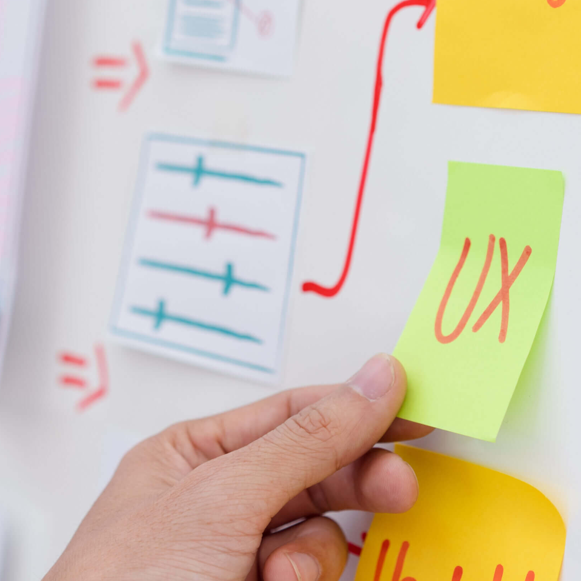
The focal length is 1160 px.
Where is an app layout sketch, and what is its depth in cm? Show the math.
Pixel: (210, 253)
Opposite edges: (202, 363), (219, 144)
Size in the image = √((219 − 202)² + (363 − 144)²) = 220 px
Physical size ≈ 6.9 cm
Distance from the camera = focal length × physical size ÷ size in the image = 1160 × 6.9 ÷ 220 = 36.4 cm
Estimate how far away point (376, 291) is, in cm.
33.0
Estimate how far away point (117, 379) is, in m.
0.39
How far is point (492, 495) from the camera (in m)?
0.30
